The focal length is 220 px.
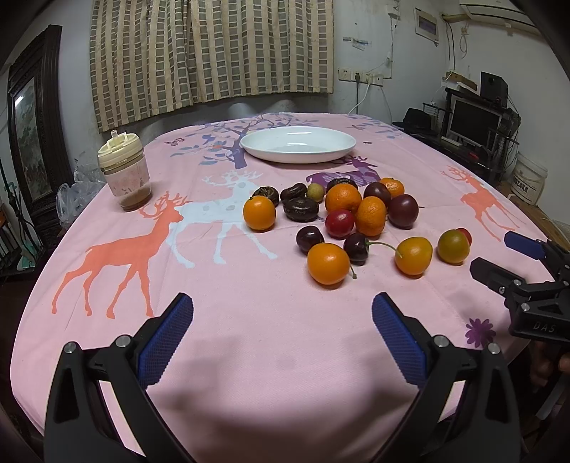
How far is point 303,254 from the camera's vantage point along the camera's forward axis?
0.22m

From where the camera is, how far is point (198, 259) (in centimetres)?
22.0

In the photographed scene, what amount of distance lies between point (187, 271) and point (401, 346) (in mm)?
197

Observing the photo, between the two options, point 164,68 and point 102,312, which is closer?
point 102,312

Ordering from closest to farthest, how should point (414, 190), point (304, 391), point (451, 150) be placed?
point (304, 391), point (414, 190), point (451, 150)

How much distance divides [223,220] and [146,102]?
119.9 centimetres

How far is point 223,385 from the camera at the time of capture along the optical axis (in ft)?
0.40

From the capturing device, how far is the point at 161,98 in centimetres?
84.7

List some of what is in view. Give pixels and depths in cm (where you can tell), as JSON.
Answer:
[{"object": "empty white plate", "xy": [298, 144], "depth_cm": 50.4}, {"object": "lidded plastic cup", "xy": [124, 171], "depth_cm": 26.7}, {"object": "monitor", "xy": [473, 120]}, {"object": "pink deer-print tablecloth", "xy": [249, 338], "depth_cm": 15.2}]

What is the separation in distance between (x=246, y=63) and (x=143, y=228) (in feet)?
3.63

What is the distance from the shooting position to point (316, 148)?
48.4cm

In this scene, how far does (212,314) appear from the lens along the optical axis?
0.17m

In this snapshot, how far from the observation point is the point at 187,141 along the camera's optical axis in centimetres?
58.9

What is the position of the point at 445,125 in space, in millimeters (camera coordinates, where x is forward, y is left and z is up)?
(1193, -1272, 845)

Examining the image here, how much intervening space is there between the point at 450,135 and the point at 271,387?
74.76 inches

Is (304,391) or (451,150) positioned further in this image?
(451,150)

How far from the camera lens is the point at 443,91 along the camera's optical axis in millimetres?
1084

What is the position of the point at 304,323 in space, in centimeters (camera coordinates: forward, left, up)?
(16.1, -1.8, -7.0)
